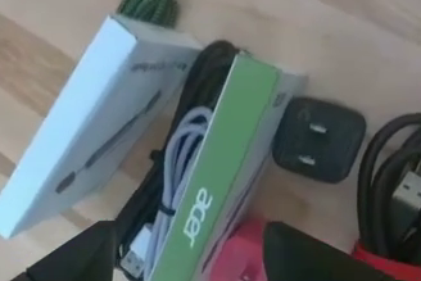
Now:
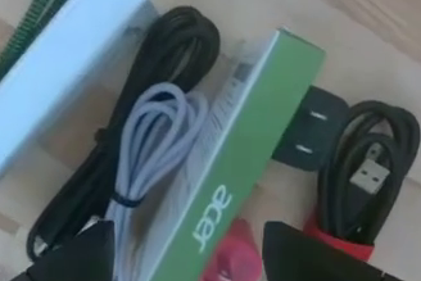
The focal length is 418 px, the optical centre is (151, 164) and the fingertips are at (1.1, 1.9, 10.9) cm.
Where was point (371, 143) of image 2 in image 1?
[414, 156]
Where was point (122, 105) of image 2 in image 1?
[172, 129]
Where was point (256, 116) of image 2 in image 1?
[224, 128]
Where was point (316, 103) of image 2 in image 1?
[322, 117]
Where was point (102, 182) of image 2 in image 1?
[157, 195]
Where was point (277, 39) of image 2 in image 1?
[236, 61]
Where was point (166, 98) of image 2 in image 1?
[201, 120]
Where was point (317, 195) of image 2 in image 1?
[357, 211]
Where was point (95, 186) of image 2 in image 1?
[152, 198]
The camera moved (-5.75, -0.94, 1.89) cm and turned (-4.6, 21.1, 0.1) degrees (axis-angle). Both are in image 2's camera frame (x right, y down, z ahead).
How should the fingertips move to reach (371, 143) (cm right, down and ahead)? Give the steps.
Same point in image 1: (414, 156)
Lens distortion: small
Corrected for the turn = (414, 156) rotated by (4.6, -21.1, -0.1) degrees = (233, 125)
Shift in x = 233 - 371 = -138 px
Pixels from centre = 233 - 151 = 82 px
Depth = (focal length · move right - pixels from centre · move ahead) / shift = (418 · (-5.75) - 82 · 1.89) / (-138) = (-2403.5 - 154.98) / (-138) = -2558.48 / (-138) = 18.5 cm
Right of the camera = (x - centre x) · depth / focal length = (371 - 151) · 18.5 / 418 = 9.7 cm
Down from the camera = (y - centre y) · depth / focal length = (143 - 164) · 18.5 / 418 = -0.9 cm
Offset = (right, down, depth) - fingertips = (9.7, -0.9, 18.5) - (1.1, 1.9, 10.9) = (8.6, -2.8, 7.6) cm
Would closing now pinch that exact spot? no
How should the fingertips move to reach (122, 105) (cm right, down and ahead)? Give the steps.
Same point in image 1: (172, 129)
Lens distortion: small
Corrected for the turn = (172, 129) rotated by (4.6, -21.1, -0.1) degrees = (13, 92)
Shift in x = 13 - 122 = -109 px
Pixels from centre = 13 - 151 = -138 px
Depth = (focal length · move right - pixels from centre · move ahead) / shift = (418 · (-5.75) - (-138) · 1.89) / (-109) = (-2403.5 - (-260.82)) / (-109) = -2142.68 / (-109) = 19.7 cm
Right of the camera = (x - centre x) · depth / focal length = (122 - 151) · 19.7 / 418 = -1.4 cm
Down from the camera = (y - centre y) · depth / focal length = (105 - 164) · 19.7 / 418 = -2.8 cm
Offset = (right, down, depth) - fingertips = (-1.4, -2.8, 19.7) - (1.1, 1.9, 10.9) = (-2.5, -4.7, 8.8) cm
Would closing now pinch that exact spot? no
